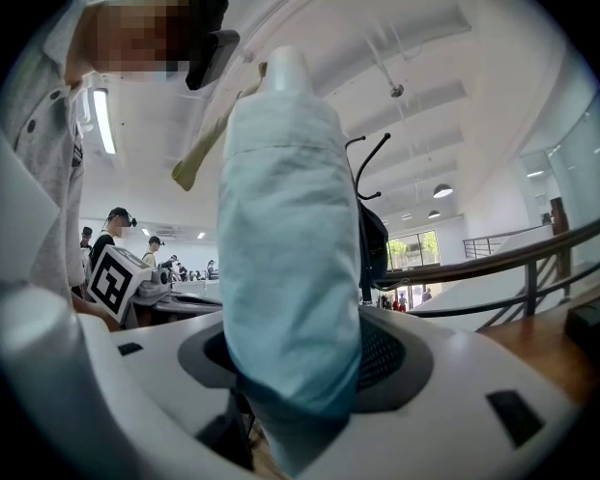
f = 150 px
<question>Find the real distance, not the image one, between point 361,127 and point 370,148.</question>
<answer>roughly 704 millimetres</answer>
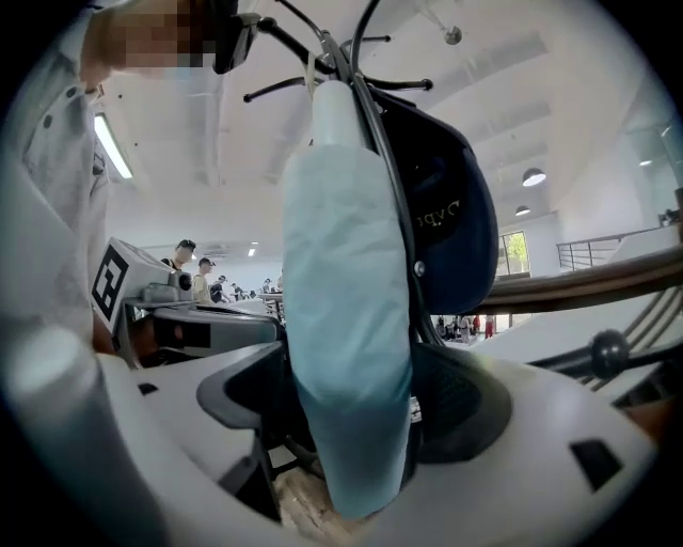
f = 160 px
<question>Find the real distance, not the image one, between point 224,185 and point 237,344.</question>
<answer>roughly 4341 millimetres</answer>
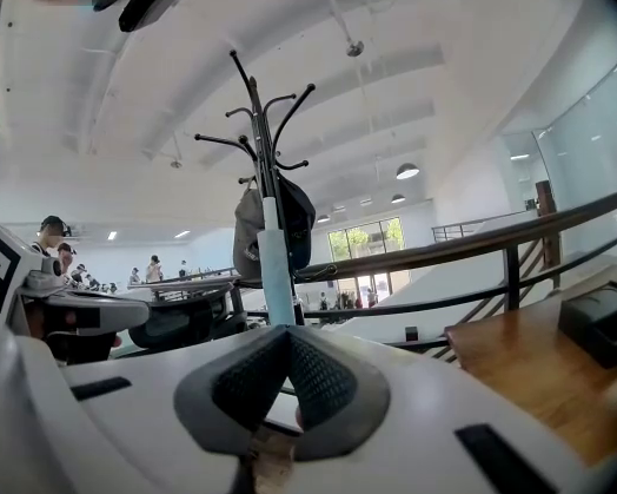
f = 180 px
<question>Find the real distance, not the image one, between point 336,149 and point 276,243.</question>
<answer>roughly 4604 millimetres</answer>
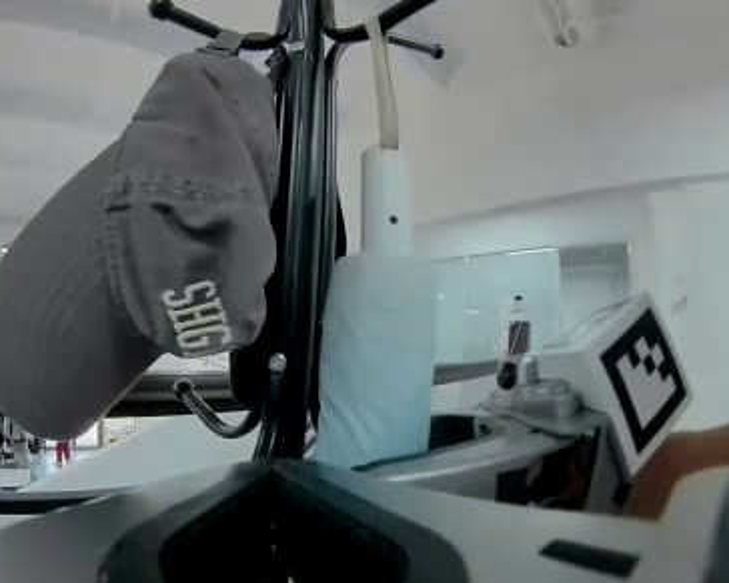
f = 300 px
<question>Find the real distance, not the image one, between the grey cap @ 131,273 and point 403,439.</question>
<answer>roughly 150 millimetres</answer>
